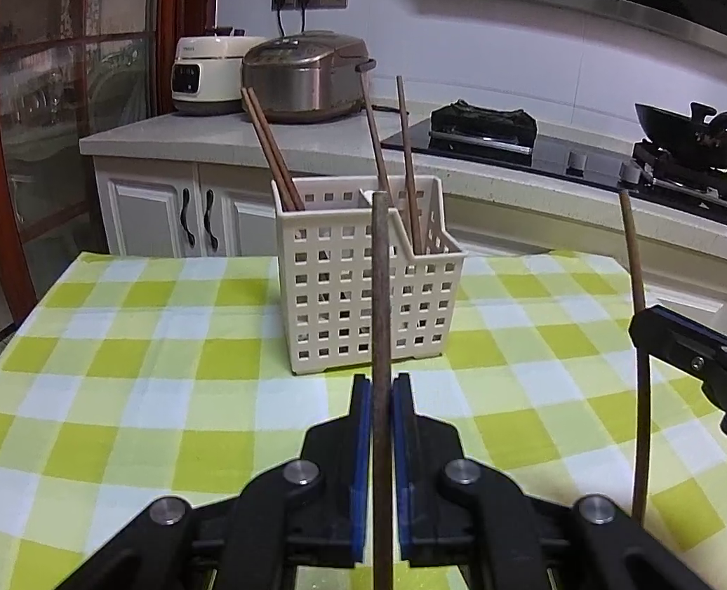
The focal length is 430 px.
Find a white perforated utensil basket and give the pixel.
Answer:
(363,298)

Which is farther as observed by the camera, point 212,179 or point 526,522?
point 212,179

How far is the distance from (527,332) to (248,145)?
1.854ft

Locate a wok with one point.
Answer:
(695, 140)

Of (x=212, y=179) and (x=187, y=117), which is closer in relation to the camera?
(x=212, y=179)

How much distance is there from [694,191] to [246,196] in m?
0.904

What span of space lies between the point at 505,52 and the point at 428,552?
1213mm

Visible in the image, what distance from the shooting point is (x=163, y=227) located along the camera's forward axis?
926mm

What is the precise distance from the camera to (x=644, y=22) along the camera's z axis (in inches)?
29.61

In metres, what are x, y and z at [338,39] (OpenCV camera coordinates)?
(-0.064, -0.595, 0.887)

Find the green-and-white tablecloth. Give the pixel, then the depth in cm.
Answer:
(139, 354), 37.0 cm

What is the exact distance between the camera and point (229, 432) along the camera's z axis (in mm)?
305

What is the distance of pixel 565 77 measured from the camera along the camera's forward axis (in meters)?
0.962

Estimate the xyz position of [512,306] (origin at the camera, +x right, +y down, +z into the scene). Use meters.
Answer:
(0.170, 0.013, 0.476)

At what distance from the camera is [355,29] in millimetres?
1092

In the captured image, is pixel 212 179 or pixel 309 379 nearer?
pixel 309 379

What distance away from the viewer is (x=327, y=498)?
0.073 metres

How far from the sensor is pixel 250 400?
1.102 feet

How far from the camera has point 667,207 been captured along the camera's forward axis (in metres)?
0.579

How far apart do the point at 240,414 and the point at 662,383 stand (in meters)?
0.403
